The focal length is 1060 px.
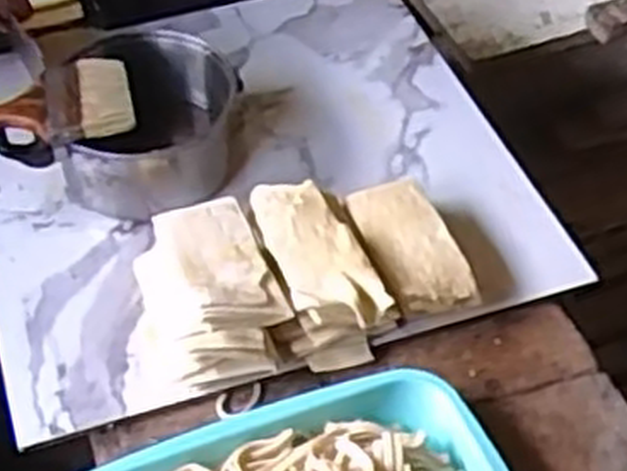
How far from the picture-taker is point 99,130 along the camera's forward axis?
0.878 metres

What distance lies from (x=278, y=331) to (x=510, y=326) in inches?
7.78

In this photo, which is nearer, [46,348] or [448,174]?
[46,348]

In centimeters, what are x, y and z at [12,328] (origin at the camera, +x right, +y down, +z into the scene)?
(-24.7, 7.6, 86.4)

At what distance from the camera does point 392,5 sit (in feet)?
3.899

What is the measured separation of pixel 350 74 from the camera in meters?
1.095

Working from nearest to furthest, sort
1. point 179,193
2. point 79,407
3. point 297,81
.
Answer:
point 79,407, point 179,193, point 297,81

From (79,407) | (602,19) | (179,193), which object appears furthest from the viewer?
(602,19)

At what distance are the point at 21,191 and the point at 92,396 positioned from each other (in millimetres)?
242

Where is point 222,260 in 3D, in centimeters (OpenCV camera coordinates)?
(-7.1, 1.9, 82.8)

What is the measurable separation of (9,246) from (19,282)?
0.149 ft

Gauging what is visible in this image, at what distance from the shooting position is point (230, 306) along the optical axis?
78.5cm

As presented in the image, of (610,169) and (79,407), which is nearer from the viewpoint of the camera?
(79,407)

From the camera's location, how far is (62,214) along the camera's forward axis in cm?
95.3

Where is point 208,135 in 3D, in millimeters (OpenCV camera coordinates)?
(-90, -85, 908)

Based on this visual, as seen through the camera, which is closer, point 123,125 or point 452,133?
point 123,125

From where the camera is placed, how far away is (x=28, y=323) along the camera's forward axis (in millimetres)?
872

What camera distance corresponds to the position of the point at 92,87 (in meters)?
0.890

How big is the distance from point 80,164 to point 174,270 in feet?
0.412

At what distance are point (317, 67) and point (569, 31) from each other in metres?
0.519

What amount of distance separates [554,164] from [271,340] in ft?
2.606

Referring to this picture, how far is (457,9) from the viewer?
1.500 m

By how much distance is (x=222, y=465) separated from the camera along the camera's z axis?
755 mm
